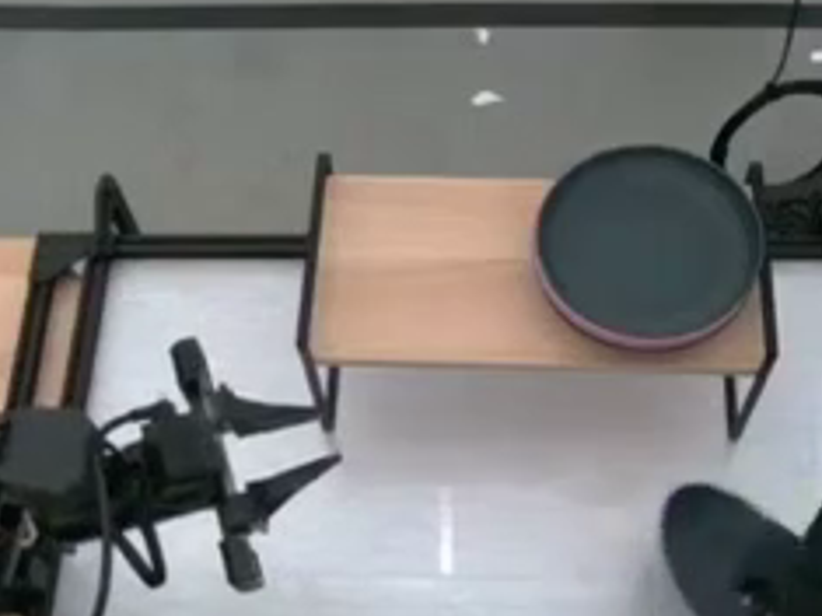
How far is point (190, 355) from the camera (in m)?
0.784
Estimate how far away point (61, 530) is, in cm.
75.9
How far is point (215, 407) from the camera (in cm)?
80.0
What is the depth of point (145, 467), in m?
0.764
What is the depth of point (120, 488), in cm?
76.1
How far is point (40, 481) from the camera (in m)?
0.682
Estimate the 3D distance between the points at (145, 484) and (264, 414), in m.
0.095
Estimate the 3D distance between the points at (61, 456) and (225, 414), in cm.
13.2
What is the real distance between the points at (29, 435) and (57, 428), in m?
0.017
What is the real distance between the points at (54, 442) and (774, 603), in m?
0.475
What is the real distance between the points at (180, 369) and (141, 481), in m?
0.083
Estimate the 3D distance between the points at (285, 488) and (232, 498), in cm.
3.7
